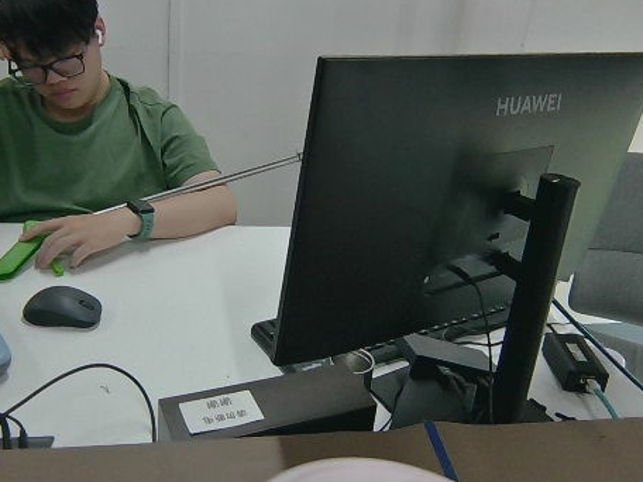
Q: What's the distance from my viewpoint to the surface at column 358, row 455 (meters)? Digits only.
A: 0.605
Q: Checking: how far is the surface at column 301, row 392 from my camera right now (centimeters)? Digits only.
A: 73.5
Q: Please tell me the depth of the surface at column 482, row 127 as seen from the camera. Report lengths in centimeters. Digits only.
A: 65.0
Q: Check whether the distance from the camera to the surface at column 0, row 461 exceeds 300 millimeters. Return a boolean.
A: True
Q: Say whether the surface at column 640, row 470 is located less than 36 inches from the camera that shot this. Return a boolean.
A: True
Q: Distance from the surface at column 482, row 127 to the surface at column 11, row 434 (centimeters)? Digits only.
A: 57.8
